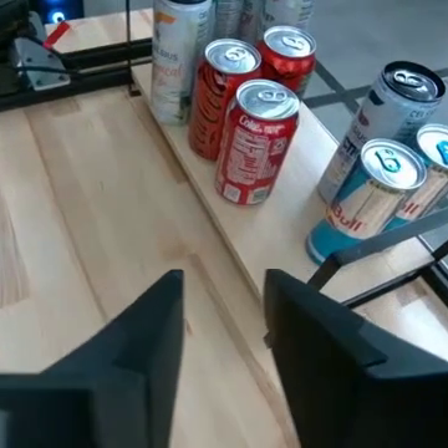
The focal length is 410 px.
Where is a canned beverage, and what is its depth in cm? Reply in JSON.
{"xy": [388, 173], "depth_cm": 30.7}
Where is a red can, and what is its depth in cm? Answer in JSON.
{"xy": [286, 47], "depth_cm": 40.6}
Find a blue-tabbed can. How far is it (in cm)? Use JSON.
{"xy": [447, 148], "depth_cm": 32.9}
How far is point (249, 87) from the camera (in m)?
0.367
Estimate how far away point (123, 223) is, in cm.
46.7
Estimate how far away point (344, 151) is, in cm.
40.6
